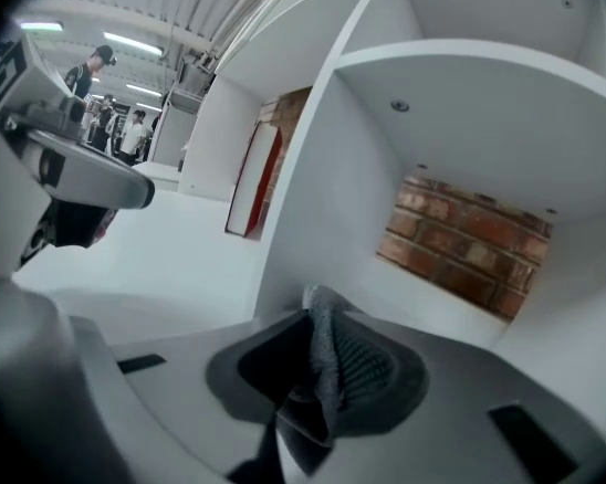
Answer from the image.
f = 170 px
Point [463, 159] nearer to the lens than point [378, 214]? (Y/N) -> Y
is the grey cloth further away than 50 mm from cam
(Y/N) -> Y
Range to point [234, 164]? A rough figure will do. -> 693 mm
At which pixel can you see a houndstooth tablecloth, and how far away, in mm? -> There isn't a houndstooth tablecloth in this view.
